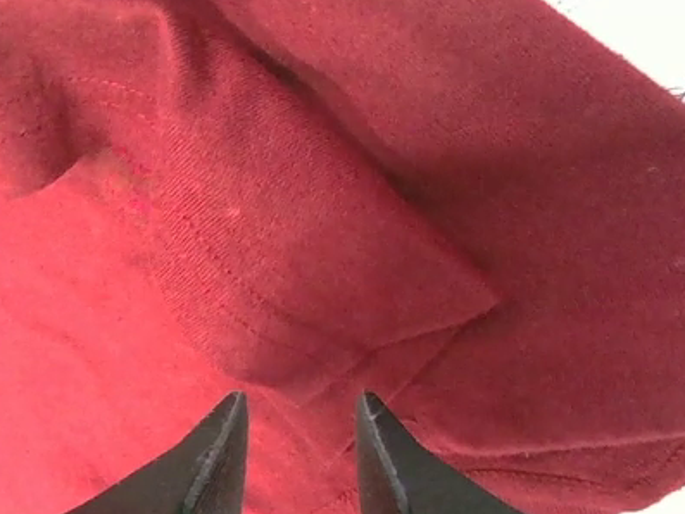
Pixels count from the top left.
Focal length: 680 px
what's the real distance point (673, 354) to point (499, 18)
I need it in m. Roughly is fine. Tell me briefly.
Measured in 3D, the distance from point (673, 354) to point (499, 18) is 0.07 meters.
How far off is point (373, 221) from whoever took this picture in m? Roughly is fine. Tell me briefly.
Point (373, 221) is at a depth of 0.13 meters.
In terms of depth, which comes first from the camera: point (306, 361) or point (673, 354)? Tell me briefly.
Between point (306, 361) and point (673, 354), the one more in the foreground is point (673, 354).
